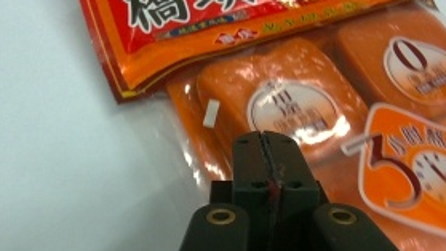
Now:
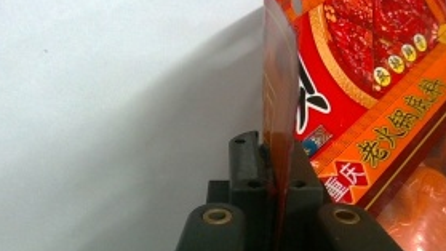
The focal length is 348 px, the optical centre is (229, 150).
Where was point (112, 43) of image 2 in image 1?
out of view
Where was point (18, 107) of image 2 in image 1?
out of view
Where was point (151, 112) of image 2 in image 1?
out of view
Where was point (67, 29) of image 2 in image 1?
out of view
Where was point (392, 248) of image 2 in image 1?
on the gripper
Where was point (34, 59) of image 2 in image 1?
out of view
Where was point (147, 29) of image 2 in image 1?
out of view
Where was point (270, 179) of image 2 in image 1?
on the gripper
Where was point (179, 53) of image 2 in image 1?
out of view
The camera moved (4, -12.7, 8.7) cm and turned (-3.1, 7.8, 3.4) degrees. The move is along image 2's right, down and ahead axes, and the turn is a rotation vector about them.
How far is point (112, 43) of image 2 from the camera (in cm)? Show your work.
In image 1: out of view, so can't triangulate
Depth by eye ≈ 14.1 cm
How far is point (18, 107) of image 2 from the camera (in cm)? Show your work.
In image 1: out of view, so can't triangulate
Depth by eye ≈ 12.1 cm
